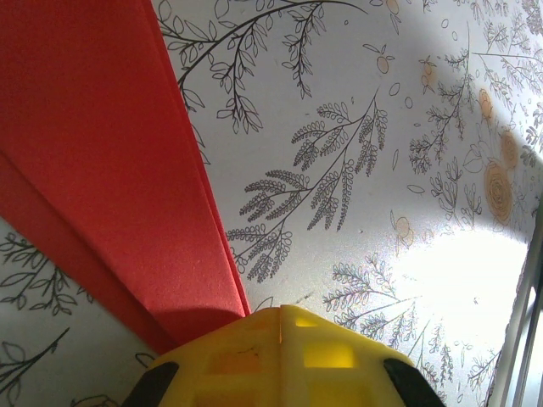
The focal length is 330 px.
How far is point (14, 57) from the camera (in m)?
0.067
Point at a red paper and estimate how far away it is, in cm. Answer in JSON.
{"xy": [98, 137], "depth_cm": 7.5}
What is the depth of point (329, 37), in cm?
13.0
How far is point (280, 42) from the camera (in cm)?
11.4
